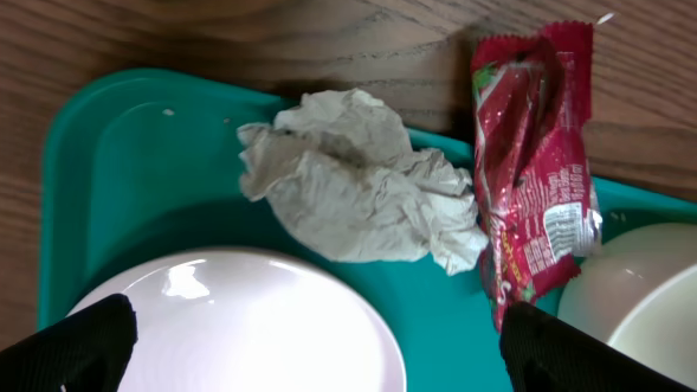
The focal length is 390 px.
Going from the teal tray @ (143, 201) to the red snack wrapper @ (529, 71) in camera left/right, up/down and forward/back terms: 162 mm to the right, 51 mm up and 40 mm back.
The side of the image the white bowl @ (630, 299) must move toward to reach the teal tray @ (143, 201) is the left.
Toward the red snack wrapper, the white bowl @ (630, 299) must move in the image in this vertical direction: up.
